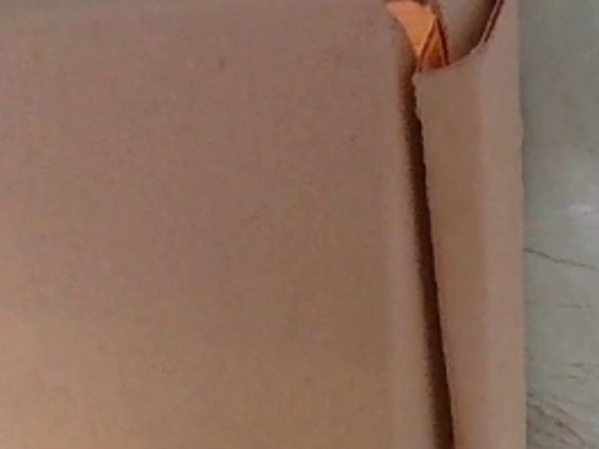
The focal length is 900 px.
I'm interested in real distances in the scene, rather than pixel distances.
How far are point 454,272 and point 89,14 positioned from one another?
44mm

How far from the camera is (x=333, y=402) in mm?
86

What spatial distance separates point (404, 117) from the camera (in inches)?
3.21

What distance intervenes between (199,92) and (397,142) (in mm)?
19

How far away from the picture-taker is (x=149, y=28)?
0.086m

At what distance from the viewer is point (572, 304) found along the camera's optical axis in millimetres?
134

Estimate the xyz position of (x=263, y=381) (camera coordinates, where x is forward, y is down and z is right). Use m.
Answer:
(0.089, 0.016, -0.004)

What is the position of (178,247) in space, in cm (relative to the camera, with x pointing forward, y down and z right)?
(8.9, 0.2, -1.2)

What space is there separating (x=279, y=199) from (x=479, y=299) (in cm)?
2.3

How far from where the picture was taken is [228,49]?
0.084 metres

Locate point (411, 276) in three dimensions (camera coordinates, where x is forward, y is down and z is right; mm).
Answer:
(85, 5, 11)

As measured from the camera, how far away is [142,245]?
91mm

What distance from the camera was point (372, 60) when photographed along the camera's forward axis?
0.262 ft

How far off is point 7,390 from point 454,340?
5.0cm

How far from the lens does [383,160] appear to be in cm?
8.1

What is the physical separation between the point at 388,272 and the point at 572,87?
50 mm

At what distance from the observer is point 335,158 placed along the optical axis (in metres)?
0.082
